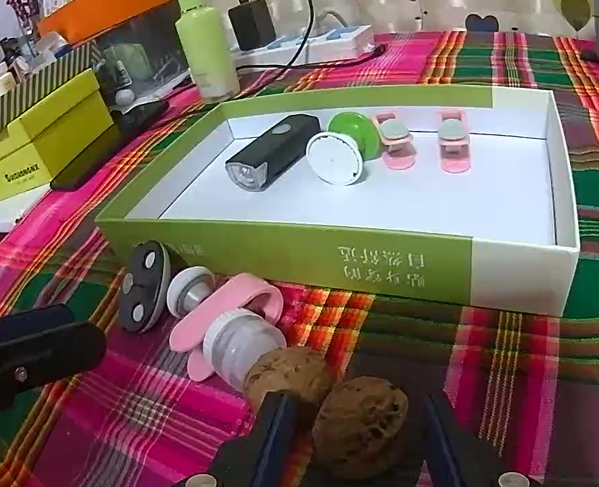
[INFO] nearest to cam (pixel (283, 243)|pixel (266, 31)): pixel (283, 243)
[INFO] depth offset pixel (98, 210) relative to pixel (447, 445): 0.245m
[INFO] pixel (432, 402) depth from viewpoint: 0.101m
